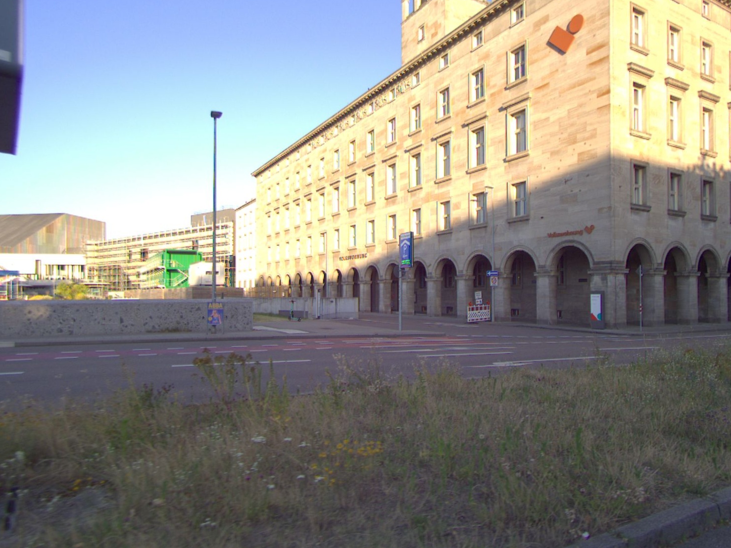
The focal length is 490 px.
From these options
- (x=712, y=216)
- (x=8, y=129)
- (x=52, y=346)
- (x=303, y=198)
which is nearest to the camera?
(x=8, y=129)

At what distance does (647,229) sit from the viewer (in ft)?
89.9

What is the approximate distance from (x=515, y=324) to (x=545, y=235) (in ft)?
18.0

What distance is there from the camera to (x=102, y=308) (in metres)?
20.6

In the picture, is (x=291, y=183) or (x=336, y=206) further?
(x=291, y=183)

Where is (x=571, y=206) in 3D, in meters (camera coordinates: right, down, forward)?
(11.47, -3.62, 27.36)

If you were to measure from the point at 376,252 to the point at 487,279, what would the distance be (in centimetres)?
1500

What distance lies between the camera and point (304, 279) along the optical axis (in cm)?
5943

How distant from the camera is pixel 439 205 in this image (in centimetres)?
3758

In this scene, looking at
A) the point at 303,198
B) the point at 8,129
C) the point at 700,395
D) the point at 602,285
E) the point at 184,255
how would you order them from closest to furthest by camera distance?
1. the point at 8,129
2. the point at 700,395
3. the point at 602,285
4. the point at 303,198
5. the point at 184,255

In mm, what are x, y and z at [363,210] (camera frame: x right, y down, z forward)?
(-228, -5850, 47105)

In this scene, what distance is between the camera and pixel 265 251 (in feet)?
233

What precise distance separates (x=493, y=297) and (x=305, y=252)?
3113 centimetres

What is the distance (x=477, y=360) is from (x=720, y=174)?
30271 millimetres

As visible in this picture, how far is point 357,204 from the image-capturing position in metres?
48.1

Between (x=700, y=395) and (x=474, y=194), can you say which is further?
(x=474, y=194)

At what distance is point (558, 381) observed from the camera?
6.97 meters

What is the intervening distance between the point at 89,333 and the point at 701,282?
40.5 meters

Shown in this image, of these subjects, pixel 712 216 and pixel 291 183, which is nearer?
pixel 712 216

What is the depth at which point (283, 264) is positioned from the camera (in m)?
64.9

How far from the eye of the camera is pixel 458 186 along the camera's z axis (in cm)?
3545

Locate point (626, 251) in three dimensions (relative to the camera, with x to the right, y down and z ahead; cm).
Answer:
(1713, -142, 3229)

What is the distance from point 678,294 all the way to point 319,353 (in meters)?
26.3
